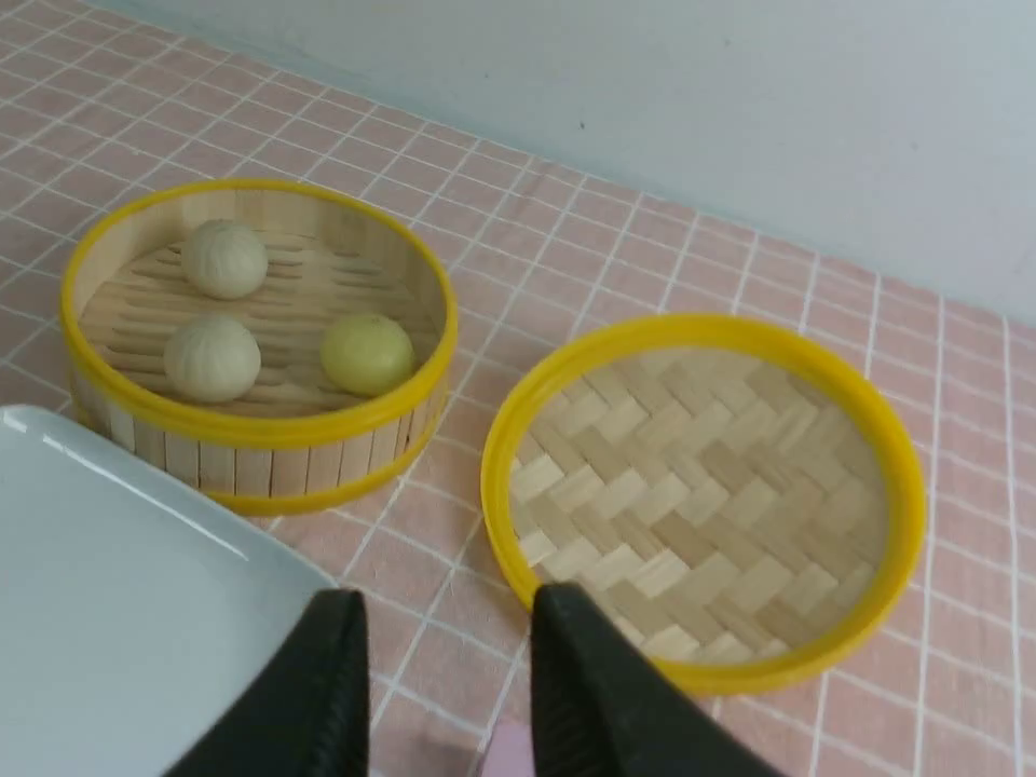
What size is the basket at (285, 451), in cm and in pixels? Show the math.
Actual span ≈ 21.2 cm
Opposite edges: (68, 347), (453, 347)
Span in the image = 453 - 68 = 385 px
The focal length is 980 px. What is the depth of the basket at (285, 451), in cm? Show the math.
Depth = focal length * actual span / span in the image = 980 * 21.2 / 385 = 54.0 cm
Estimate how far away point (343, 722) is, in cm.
9.2
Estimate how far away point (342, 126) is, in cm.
86.6
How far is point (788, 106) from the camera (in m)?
0.696
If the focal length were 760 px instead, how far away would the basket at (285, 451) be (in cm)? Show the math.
Depth = focal length * actual span / span in the image = 760 * 21.2 / 385 = 41.8 cm
